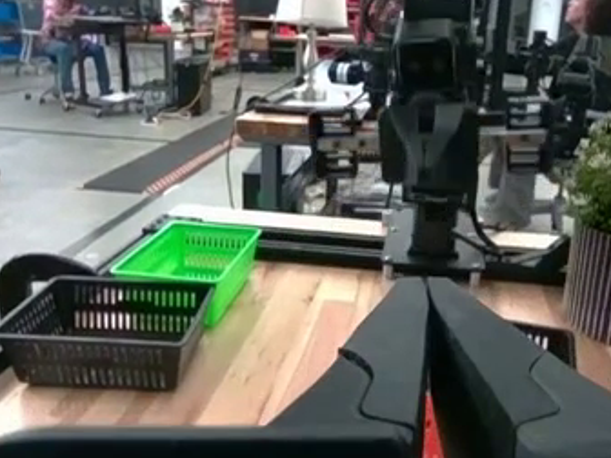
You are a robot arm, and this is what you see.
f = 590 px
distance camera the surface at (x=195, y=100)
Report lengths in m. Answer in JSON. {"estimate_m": 5.22}
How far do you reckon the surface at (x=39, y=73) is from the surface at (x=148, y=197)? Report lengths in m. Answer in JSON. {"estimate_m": 2.97}
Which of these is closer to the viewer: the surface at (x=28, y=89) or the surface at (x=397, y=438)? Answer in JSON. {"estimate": "surface at (x=397, y=438)"}
